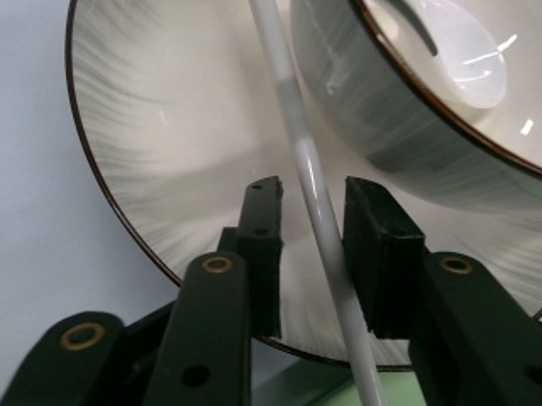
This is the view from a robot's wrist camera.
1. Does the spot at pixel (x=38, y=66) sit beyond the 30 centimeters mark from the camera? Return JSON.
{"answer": false}
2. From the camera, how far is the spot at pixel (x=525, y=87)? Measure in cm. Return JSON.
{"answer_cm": 12}
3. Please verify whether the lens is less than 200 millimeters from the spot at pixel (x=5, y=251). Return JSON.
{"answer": true}
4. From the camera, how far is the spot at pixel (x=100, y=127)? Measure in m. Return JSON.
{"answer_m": 0.10}
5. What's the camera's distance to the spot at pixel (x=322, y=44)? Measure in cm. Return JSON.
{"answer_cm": 8}
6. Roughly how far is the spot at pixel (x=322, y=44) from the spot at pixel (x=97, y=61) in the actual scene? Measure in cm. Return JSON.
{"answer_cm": 6}
